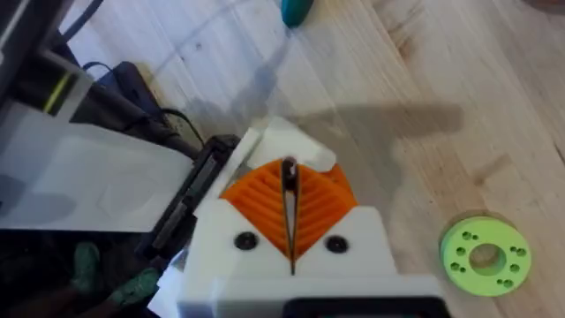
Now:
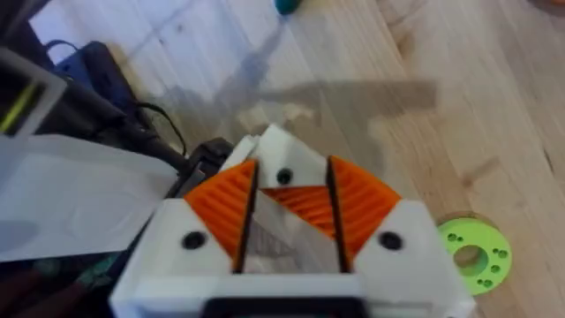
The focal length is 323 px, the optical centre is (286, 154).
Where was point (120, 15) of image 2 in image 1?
[147, 38]
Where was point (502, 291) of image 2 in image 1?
[526, 292]
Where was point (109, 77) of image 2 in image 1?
[137, 92]
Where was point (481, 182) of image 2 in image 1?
[493, 179]
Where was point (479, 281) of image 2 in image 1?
[499, 281]
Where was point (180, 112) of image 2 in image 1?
[199, 122]
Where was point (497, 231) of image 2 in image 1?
[512, 228]
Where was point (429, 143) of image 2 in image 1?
[437, 142]
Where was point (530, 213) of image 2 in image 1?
[547, 210]
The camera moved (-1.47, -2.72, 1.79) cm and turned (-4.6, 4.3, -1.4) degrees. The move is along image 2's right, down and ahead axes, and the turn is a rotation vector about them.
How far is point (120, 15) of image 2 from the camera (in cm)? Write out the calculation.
Same point in image 1: (147, 38)
Lens distortion: small
With the camera's turn undone = (147, 38) rotated by (4.6, -4.3, 1.4) degrees = (115, -1)
Parallax in y = -1 - 15 = -16 px
Pixels from centre = -1 - 154 = -155 px
Depth = (focal length * move down - pixels from centre * move ahead) / parallax = (323 * (-2.72) - (-155) * 1.79) / (-16) = (-878.56 - (-277.45)) / (-16) = -601.11 / (-16) = 37.6 cm
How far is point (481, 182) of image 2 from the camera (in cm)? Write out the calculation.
Same point in image 1: (493, 179)
Lens distortion: small
With the camera's turn undone = (493, 179) rotated by (4.6, -4.3, 1.4) degrees = (459, 157)
Parallax in y = 157 - 182 = -25 px
Pixels from centre = 157 - 154 = 3 px
Depth = (focal length * move down - pixels from centre * move ahead) / parallax = (323 * (-2.72) - 3 * 1.79) / (-25) = (-878.56 - 5.37) / (-25) = -883.93 / (-25) = 35.4 cm
